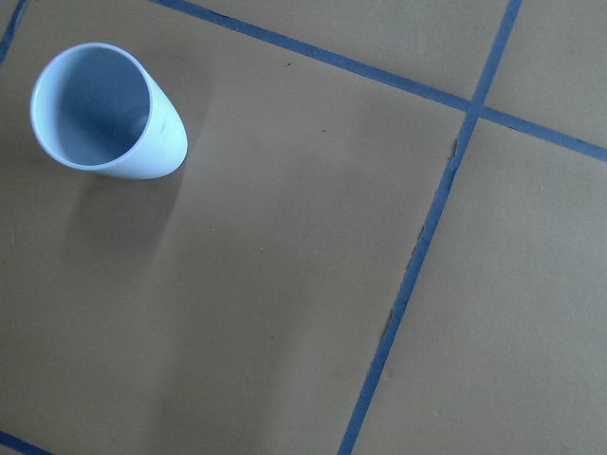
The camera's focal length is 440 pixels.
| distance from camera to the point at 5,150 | 37.9 centimetres. |
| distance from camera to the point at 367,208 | 36.1 centimetres. |
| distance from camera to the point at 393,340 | 35.4 centimetres. |
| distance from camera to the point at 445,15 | 36.6 centimetres. |
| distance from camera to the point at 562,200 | 35.3 centimetres. |
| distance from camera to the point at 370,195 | 36.1 centimetres. |
